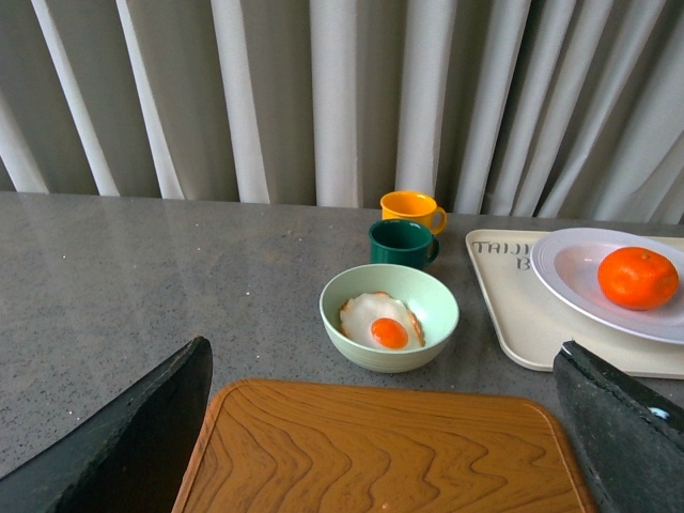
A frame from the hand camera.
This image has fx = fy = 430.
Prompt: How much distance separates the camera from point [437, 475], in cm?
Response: 30.4 cm

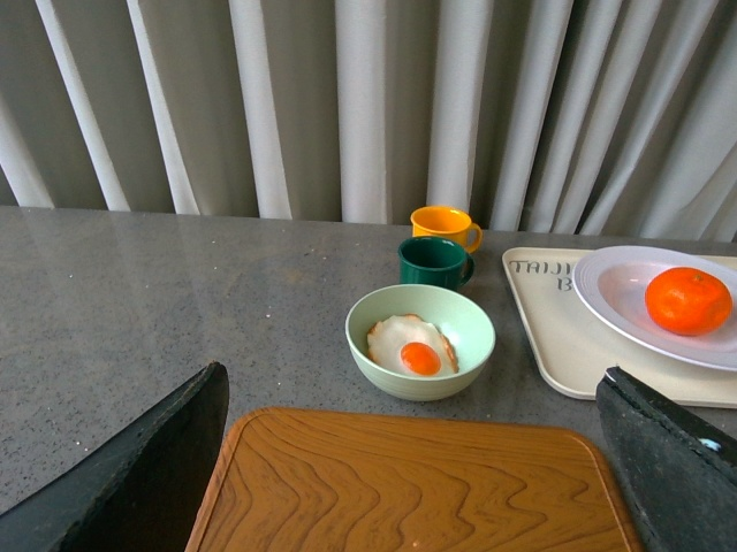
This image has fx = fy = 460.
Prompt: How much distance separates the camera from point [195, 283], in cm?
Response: 56.1 cm

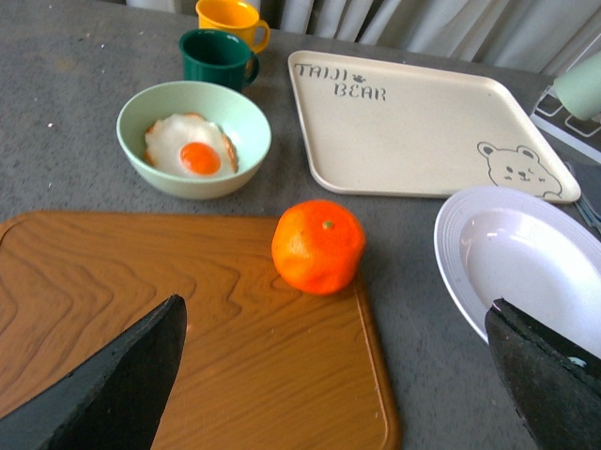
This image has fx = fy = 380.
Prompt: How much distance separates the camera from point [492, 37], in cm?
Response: 65.0 cm

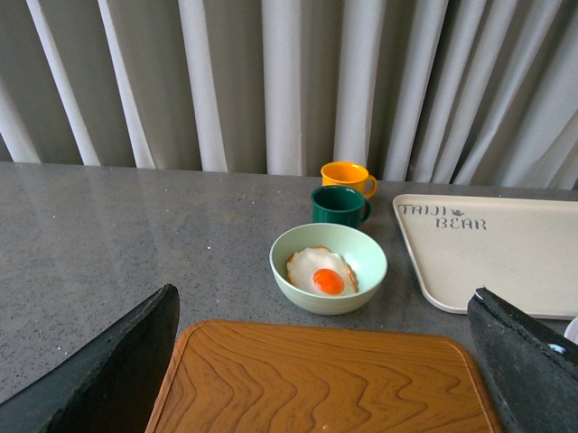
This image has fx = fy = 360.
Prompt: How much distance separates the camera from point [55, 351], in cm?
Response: 35.6 cm

